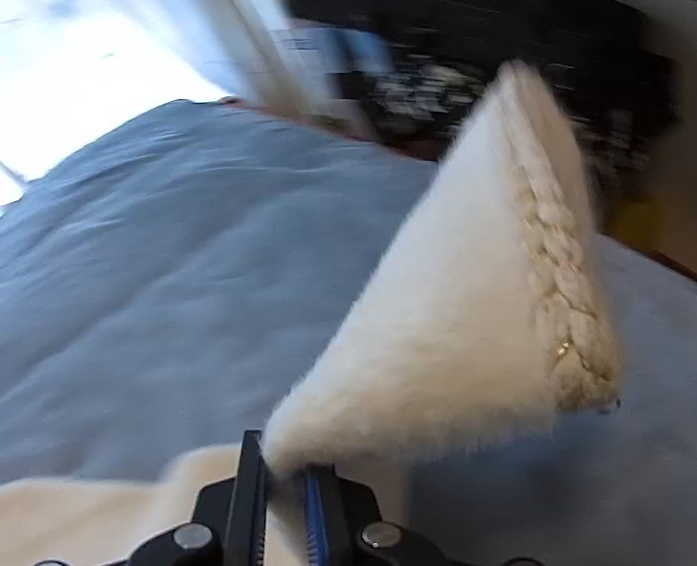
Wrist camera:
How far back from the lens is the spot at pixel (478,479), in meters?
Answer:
0.250 m
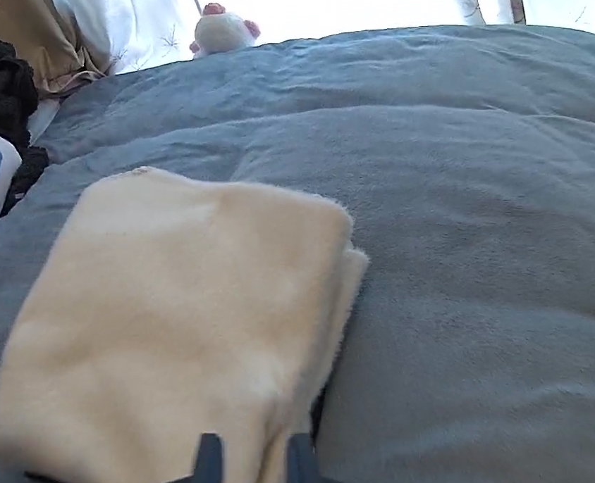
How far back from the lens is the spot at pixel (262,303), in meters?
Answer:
0.301 m
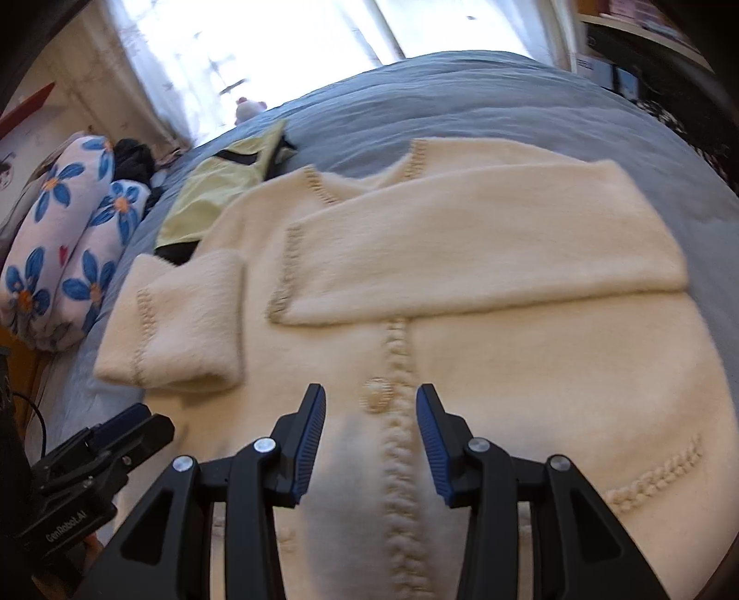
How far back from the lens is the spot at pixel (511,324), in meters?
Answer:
0.165 m
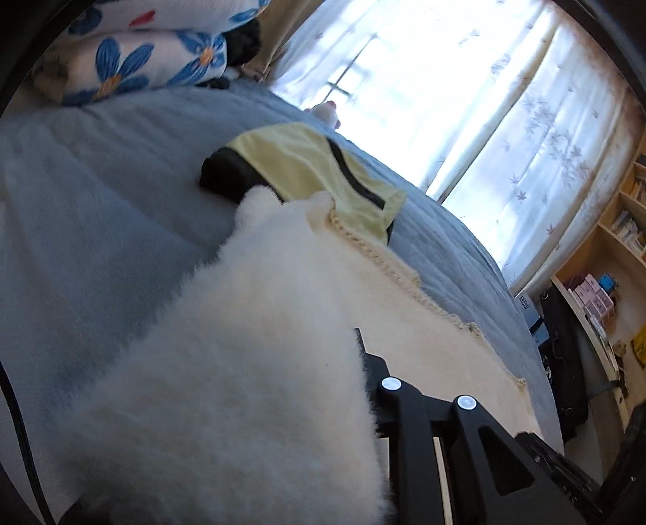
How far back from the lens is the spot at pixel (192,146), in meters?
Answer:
0.287 m
